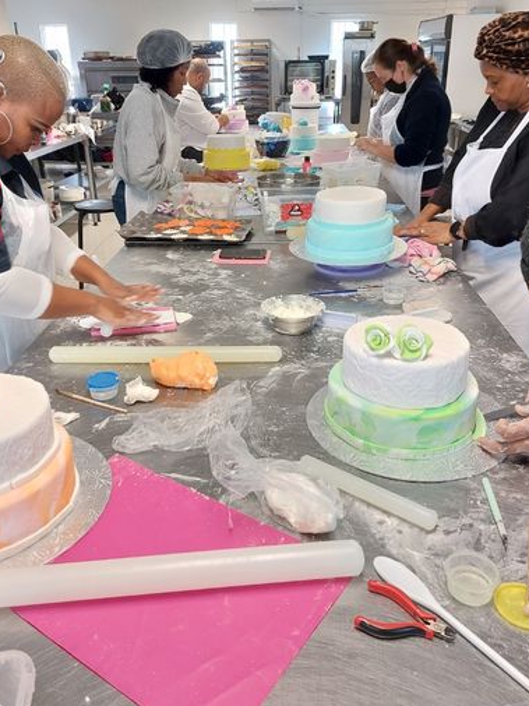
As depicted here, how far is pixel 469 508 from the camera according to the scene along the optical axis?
1.00 metres

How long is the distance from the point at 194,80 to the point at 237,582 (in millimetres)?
4397

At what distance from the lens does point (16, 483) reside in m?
0.88

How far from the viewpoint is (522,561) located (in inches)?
35.1

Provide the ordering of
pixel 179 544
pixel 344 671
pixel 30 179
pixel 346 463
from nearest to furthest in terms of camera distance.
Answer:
pixel 344 671 < pixel 179 544 < pixel 346 463 < pixel 30 179

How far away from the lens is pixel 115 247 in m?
5.47

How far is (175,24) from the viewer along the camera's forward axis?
1105cm

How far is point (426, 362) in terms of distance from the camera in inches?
41.5

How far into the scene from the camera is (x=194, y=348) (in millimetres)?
1479

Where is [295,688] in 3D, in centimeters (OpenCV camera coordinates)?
(4, 41, 73)

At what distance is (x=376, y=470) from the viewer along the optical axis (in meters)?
1.07

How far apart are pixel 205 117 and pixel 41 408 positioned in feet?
12.1

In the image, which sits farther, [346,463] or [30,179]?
[30,179]

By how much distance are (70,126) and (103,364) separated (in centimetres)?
574

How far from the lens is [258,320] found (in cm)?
173

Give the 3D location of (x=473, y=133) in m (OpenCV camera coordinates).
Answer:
(0.90, -0.94, 2.49)

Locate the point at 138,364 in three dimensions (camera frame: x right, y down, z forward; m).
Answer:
(-0.32, 0.03, 1.48)

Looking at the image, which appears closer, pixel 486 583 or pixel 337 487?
pixel 486 583

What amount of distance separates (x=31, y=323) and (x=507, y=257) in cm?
172

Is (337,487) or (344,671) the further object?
(337,487)

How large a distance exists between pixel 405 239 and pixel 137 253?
1.10m

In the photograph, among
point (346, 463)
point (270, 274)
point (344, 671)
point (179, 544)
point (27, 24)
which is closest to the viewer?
point (344, 671)

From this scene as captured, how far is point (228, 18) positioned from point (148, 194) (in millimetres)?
9577
